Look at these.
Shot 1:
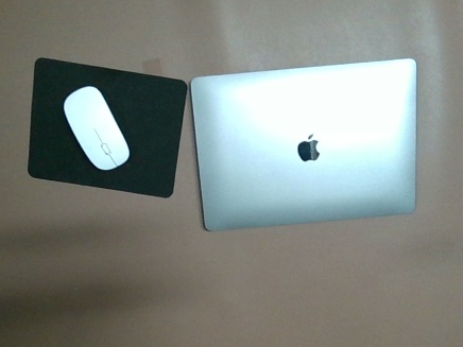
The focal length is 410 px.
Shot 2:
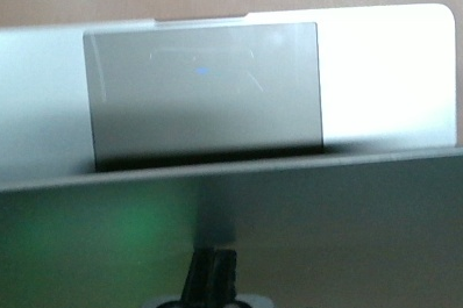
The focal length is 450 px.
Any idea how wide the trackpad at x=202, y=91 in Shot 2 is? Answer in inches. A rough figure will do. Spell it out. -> three inches
